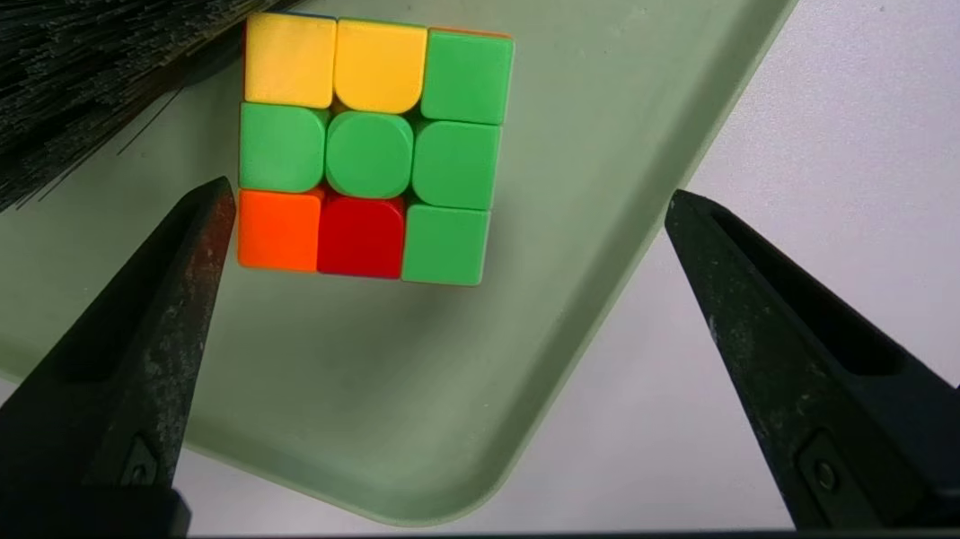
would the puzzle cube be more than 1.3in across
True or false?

True

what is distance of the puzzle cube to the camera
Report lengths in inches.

4.8in

